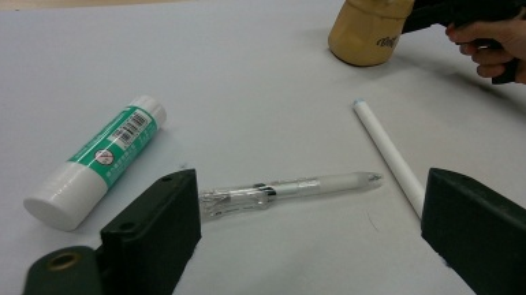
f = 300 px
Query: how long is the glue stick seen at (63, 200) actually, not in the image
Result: 95 millimetres
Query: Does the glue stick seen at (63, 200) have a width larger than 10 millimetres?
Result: yes
